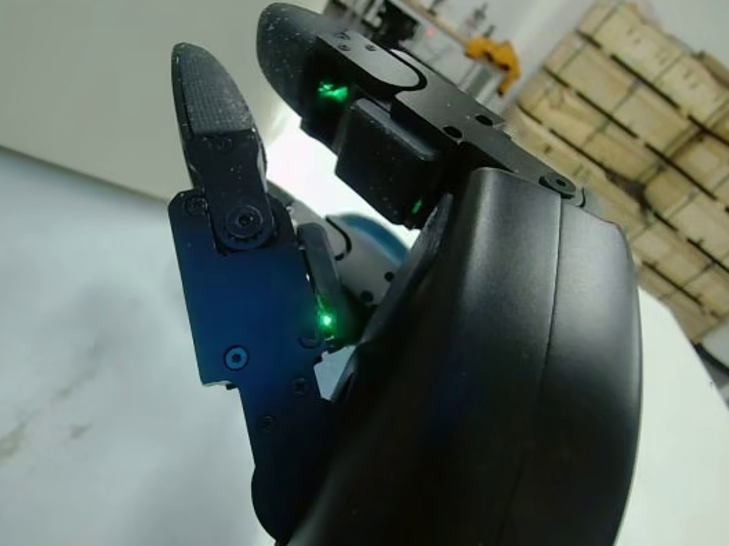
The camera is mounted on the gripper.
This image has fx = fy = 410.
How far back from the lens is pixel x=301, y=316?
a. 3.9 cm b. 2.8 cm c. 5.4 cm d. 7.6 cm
d
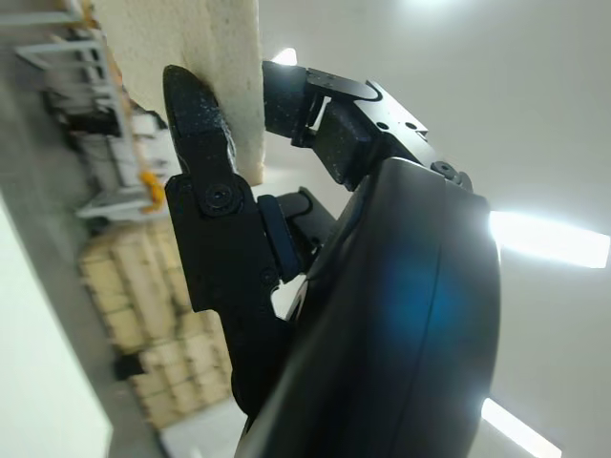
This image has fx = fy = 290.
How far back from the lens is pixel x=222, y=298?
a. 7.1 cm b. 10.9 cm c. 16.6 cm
a
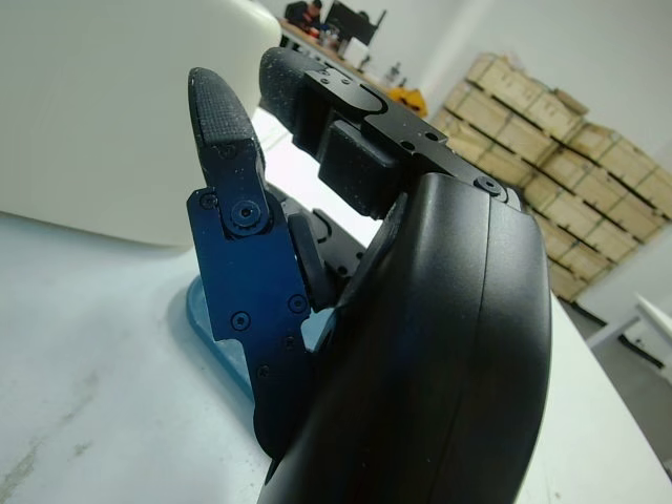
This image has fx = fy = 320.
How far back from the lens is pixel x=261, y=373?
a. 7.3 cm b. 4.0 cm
a
